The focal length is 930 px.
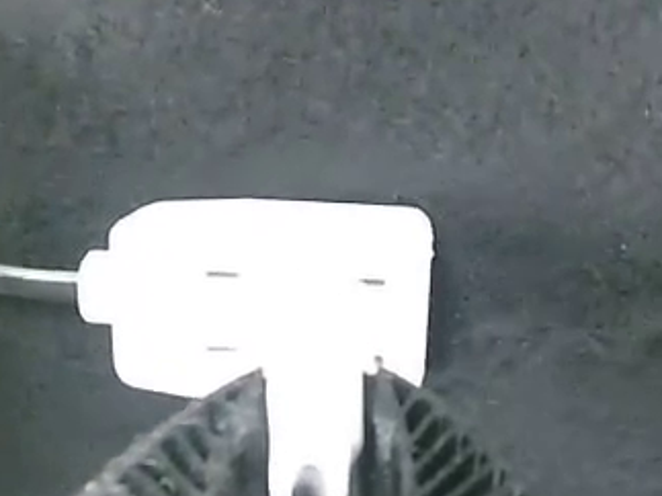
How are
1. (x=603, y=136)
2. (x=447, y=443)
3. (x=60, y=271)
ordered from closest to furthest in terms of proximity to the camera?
(x=447, y=443) < (x=603, y=136) < (x=60, y=271)

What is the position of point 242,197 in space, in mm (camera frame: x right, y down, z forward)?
(-15, -8, 157)

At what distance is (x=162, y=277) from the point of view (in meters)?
0.14

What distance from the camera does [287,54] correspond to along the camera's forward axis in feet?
0.49

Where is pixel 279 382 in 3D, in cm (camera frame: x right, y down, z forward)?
(-0.7, 1.8, 12.8)

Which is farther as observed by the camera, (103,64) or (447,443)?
(103,64)

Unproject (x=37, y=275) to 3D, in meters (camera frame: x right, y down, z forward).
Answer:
(-0.052, 0.005, 0.168)

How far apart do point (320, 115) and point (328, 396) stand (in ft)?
0.16

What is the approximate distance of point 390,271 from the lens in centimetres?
13.1

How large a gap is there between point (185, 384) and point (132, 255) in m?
0.02

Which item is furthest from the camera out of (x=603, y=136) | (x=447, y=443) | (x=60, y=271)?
(x=60, y=271)

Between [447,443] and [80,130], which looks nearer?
[447,443]

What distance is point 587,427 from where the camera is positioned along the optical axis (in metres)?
0.15

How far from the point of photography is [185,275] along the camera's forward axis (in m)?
0.14

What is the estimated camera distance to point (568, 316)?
150mm

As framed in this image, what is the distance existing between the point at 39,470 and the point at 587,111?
0.12 m

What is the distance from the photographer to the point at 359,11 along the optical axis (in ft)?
0.48

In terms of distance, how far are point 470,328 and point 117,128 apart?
0.07m

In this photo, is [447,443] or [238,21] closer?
[447,443]

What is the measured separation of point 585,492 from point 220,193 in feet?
0.26

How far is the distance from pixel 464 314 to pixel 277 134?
1.68 inches

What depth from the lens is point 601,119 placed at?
142 millimetres

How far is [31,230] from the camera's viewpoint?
167 mm
